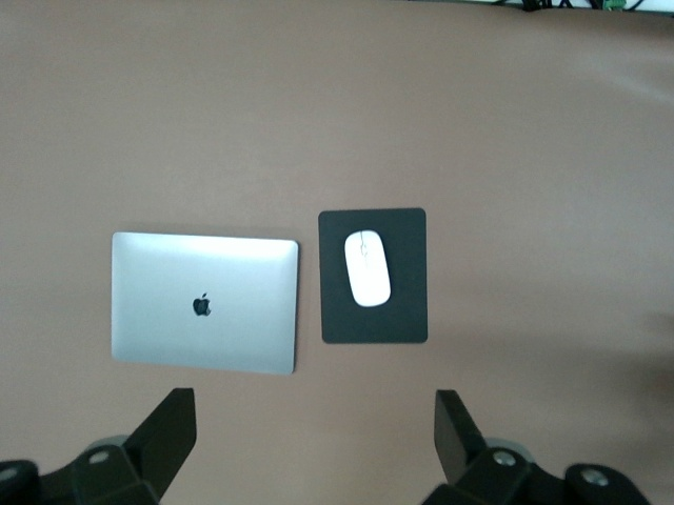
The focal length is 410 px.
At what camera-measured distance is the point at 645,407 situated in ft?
2.003

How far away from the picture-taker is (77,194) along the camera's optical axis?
2.170 feet

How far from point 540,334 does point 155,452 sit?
617mm

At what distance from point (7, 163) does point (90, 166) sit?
143mm

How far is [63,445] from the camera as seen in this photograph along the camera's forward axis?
0.688m

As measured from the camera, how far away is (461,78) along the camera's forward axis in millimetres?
605

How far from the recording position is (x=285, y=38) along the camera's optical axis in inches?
24.49

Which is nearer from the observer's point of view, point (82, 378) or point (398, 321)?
point (398, 321)

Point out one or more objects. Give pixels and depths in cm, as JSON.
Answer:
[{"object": "laptop", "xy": [205, 303], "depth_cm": 64.8}]

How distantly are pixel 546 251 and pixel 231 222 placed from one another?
0.484 meters

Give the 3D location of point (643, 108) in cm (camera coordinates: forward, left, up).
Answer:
(58.8, -44.1, 21.6)

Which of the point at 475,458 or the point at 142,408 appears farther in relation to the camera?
the point at 142,408

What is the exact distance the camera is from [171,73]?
0.639 m

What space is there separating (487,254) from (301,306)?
0.296 m

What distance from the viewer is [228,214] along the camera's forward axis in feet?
2.112

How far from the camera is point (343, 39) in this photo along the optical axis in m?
0.615

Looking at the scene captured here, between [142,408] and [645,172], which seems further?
[142,408]

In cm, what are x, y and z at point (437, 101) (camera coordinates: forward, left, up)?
(61.0, -14.6, 23.4)
